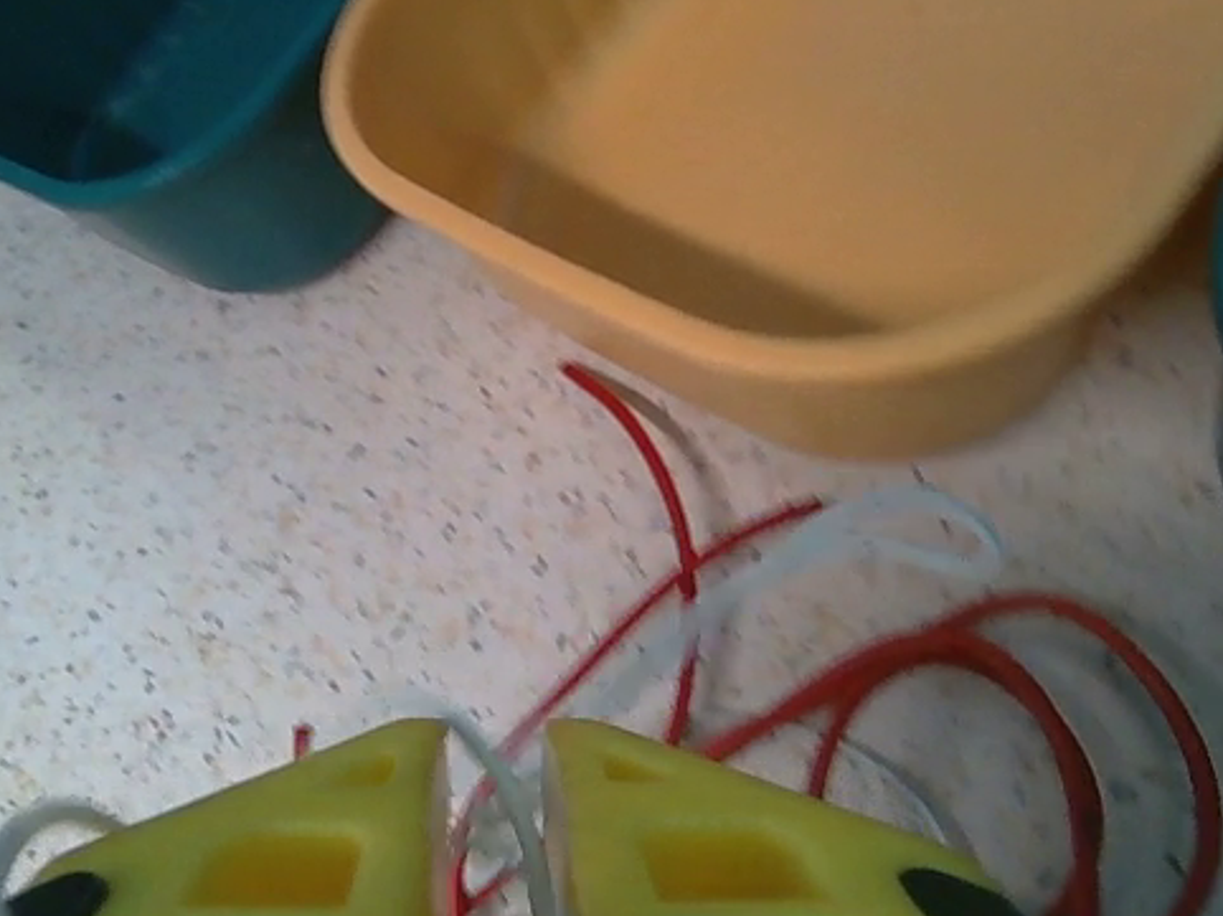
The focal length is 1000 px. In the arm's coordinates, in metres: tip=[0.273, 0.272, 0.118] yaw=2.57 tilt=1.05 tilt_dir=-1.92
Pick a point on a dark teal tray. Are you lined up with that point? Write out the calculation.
Dark teal tray: pixel (117, 59)
Where the gripper would land, going straight down: (702, 876)
Offset right in the image ≈ -0.168 m
Offset up in the image ≈ 0.262 m
Image right, in the arm's axes = (cos(yaw), sin(yaw)) = (cos(2.57), sin(2.57)) = (-0.841, 0.541)
Image up, in the arm's axes = (-sin(yaw), cos(yaw)) = (-0.541, -0.841)
Move = offset right × image right + offset up × image up = -0.168 × (-0.841, 0.541) + 0.262 × (-0.541, -0.841) = (0.000, -0.311) m
Target = tip + move = (0.273, 0.272) + (0.000, -0.311) = (0.273, -0.039) m
Length of the move = √(0.000² + (-0.311)²) = 0.311 m
Lined up (within 0.02 m)? 0.311 ≥ 0.02, so no
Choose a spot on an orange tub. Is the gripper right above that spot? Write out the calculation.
Orange tub: pixel (808, 87)
Where the gripper would land, going straight down: (702, 876)
Offset right in the image ≈ 0.048 m
Offset up in the image ≈ 0.169 m
Image right, in the arm's axes = (cos(yaw), sin(yaw)) = (cos(2.57), sin(2.57)) = (-0.841, 0.541)
Image up, in the arm's axes = (-sin(yaw), cos(yaw)) = (-0.541, -0.841)
Move = offset right × image right + offset up × image up = 0.048 × (-0.841, 0.541) + 0.169 × (-0.541, -0.841) = (-0.132, -0.116) m
Target = tip + move = (0.273, 0.272) + (-0.132, -0.116) = (0.141, 0.156) m
Length of the move = √((-0.132)² + (-0.116)²) = 0.176 m
Lined up (within 0.02 m)? 0.176 ≥ 0.02, so no
